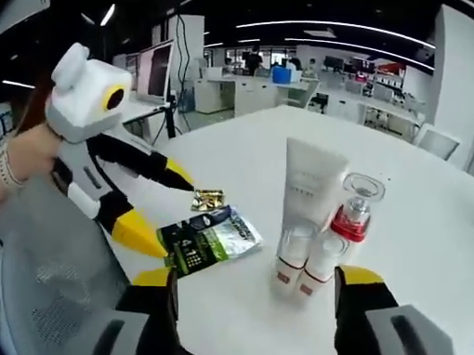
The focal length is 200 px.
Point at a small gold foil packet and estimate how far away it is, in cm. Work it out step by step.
Position in the image: (207, 199)
Edges: (192, 200), (224, 200)
Apparent size = 224 - 192 = 32 px
Real size ≈ 6.6 cm
Depth = focal length · real size / apparent size = 200 · 6.6 / 32 = 41.2 cm
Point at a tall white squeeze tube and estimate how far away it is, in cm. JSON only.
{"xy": [309, 186], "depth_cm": 17.3}
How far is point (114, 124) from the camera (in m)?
0.162
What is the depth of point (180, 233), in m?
0.306
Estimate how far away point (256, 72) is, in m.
3.698
